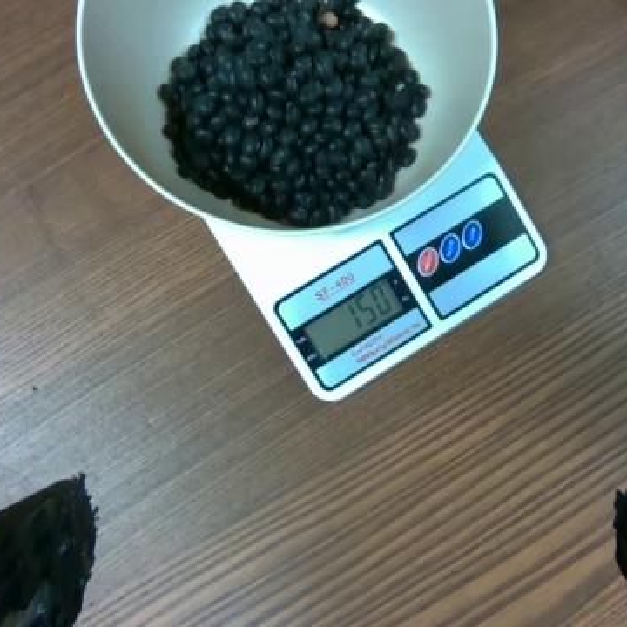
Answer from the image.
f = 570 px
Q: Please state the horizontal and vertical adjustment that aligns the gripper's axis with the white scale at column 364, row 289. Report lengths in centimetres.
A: left 0.2 and down 4.9
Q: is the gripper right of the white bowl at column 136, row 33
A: Yes.
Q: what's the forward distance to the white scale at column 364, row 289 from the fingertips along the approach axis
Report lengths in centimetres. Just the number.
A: 20.8
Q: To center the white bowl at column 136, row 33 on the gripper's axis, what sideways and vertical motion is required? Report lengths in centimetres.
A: left 10.4 and up 7.5
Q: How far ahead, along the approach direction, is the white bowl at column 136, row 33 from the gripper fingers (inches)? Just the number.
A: 8.3
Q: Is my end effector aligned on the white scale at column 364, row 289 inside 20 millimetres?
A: No.
